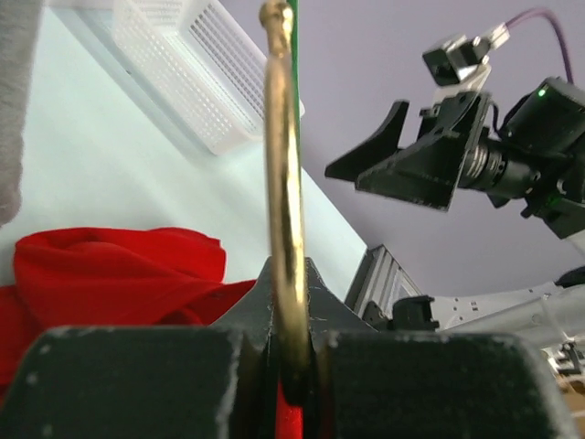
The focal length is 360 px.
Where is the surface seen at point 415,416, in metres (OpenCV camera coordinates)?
(0.010, 0.016, 0.030)

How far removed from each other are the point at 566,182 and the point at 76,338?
0.429m

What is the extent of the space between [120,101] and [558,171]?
0.589m

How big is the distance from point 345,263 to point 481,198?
13.31 inches

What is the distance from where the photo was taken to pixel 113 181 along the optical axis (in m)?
0.478

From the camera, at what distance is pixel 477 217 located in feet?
2.667

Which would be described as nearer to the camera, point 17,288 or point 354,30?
point 17,288

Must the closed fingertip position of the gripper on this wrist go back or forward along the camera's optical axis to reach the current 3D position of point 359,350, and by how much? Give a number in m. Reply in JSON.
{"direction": "back", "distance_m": 0.116}

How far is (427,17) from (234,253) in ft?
1.879

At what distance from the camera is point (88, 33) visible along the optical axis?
581 mm

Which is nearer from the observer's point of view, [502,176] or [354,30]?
[502,176]

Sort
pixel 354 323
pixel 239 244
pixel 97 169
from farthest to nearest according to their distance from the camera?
1. pixel 239 244
2. pixel 97 169
3. pixel 354 323

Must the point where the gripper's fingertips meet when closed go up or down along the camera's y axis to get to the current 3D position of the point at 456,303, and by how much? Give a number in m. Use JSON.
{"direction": "down", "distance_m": 0.114}

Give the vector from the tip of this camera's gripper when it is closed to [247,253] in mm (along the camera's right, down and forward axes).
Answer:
(-77, 34, 434)

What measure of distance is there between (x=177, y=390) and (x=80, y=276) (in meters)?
0.355

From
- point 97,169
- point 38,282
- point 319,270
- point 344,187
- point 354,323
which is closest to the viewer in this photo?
point 354,323

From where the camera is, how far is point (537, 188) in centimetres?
36.9

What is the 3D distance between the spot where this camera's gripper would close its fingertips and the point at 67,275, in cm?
28.1

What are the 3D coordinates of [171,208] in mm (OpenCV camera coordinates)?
(-182, -20, 523)

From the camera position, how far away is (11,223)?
369 millimetres

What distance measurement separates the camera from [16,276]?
13.09 inches

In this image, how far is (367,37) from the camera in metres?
0.729

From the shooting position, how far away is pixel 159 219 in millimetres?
498

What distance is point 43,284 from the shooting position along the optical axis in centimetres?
32.2

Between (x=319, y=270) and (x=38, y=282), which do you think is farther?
(x=319, y=270)

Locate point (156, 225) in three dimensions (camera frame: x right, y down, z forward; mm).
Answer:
(-192, 4, 492)

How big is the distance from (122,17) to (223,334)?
0.674 meters
